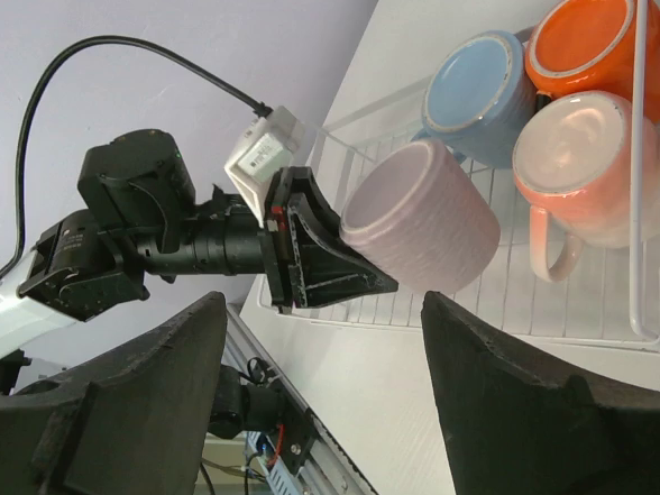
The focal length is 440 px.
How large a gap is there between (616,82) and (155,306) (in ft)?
2.60

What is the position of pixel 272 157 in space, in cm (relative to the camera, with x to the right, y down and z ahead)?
(-3.7, -5.8, 28.1)

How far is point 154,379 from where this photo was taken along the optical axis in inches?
3.35

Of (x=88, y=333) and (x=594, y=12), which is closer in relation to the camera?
(x=594, y=12)

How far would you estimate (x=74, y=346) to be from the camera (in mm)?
785

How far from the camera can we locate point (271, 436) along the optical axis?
64.3cm

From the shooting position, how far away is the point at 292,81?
0.84 m

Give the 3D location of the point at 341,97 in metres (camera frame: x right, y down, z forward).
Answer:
(0.022, -0.277, 0.804)

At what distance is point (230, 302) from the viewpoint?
91.2 cm

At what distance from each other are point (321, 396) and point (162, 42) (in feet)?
2.00

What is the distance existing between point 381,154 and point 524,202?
0.26 metres

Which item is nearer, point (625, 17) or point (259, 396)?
point (625, 17)

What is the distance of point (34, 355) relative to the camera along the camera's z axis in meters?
0.76

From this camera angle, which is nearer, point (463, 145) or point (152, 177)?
point (152, 177)

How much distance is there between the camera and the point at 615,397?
0.198 feet

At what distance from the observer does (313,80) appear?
2.812 feet

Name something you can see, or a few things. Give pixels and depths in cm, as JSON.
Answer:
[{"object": "peach-pink cup", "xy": [580, 159], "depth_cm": 27.0}]

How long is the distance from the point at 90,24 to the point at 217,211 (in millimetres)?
518
